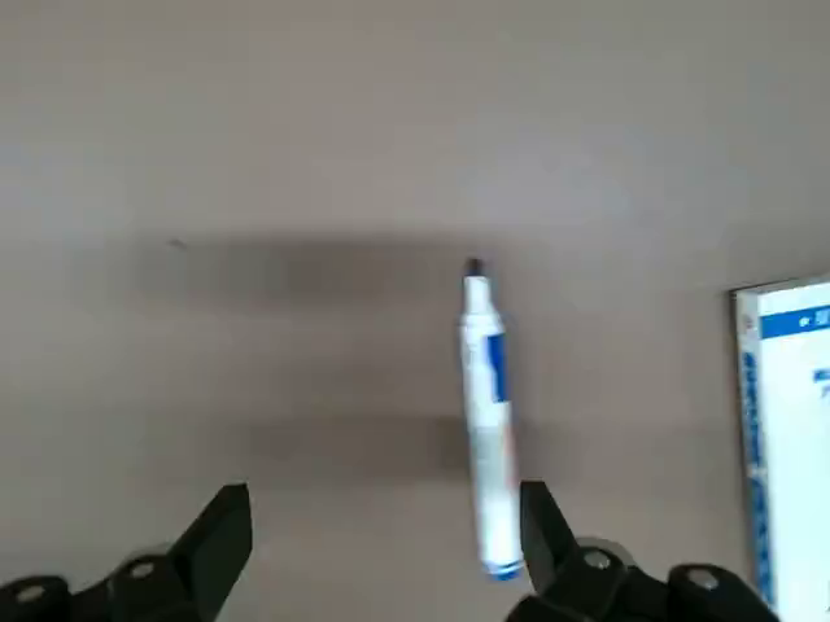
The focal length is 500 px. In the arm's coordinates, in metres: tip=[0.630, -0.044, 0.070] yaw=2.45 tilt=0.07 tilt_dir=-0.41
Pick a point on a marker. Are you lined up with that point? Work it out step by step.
Marker: pixel (483, 329)
Going straight down, the gripper lands at: (406, 418)
Error right in the image: about 0.032 m
Error up in the image: about 0.041 m
Image right, in the arm's axes = (cos(yaw), sin(yaw)) = (cos(2.45), sin(2.45)) = (-0.770, 0.638)
Image up, in the arm's axes = (-sin(yaw), cos(yaw)) = (-0.638, -0.770)
Move = error right * image right + error up * image up = 0.032 * (-0.770, 0.638) + 0.041 * (-0.638, -0.770) = (-0.051, -0.011) m
Goal = tip + move = (0.630, -0.044) + (-0.051, -0.011) = (0.579, -0.055) m
Length of the move = sqrt((-0.051)^2 + (-0.011)^2) = 0.052 m
Lined up (within 0.02 m)? 0.052 >= 0.02, so no
